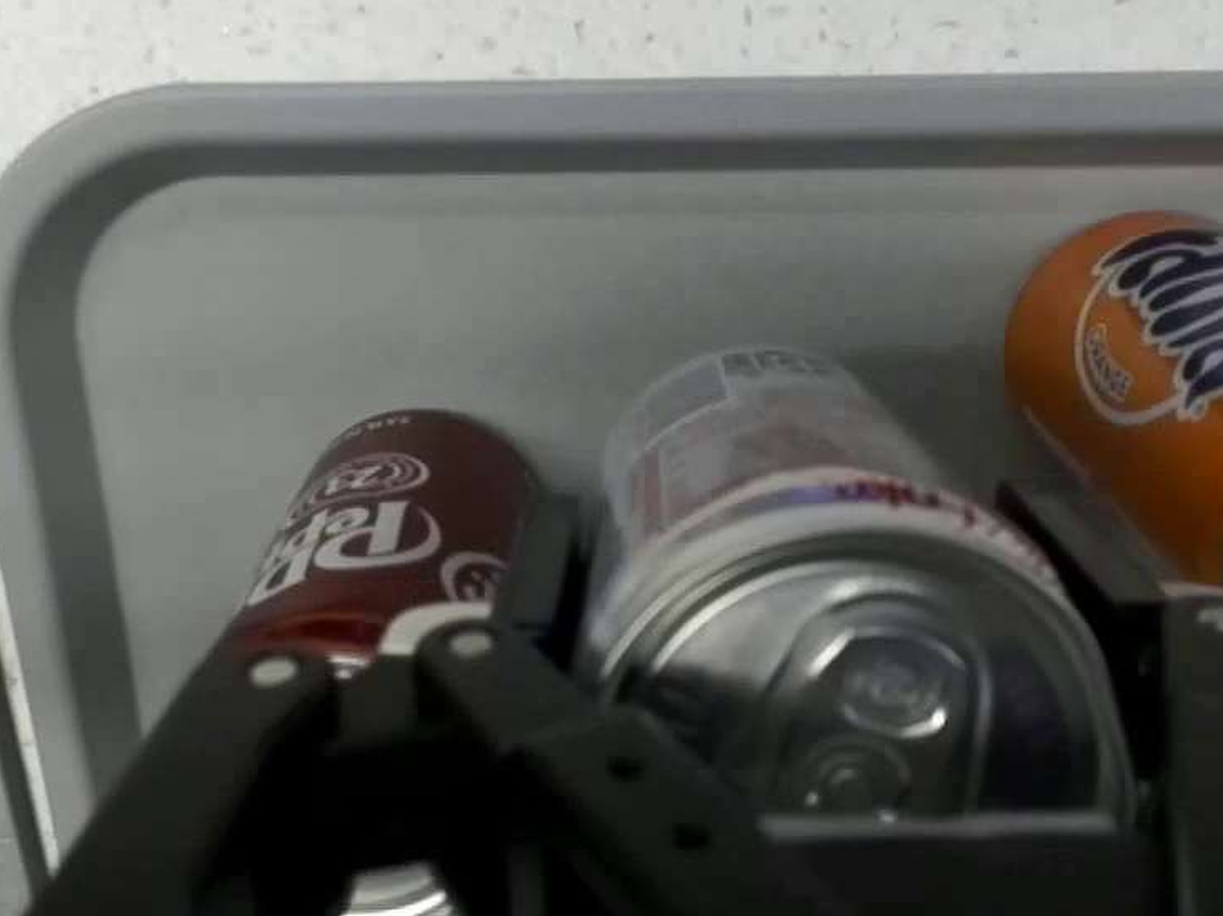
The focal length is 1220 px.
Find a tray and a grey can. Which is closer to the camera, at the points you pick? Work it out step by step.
Tray: at (280, 258), depth ≈ 26.7 cm
Grey can: at (837, 625), depth ≈ 11.8 cm
Depths: 11.8 < 26.7
Answer: grey can
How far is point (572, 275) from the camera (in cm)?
26.7
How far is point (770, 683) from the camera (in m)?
0.120
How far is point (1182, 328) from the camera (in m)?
0.203
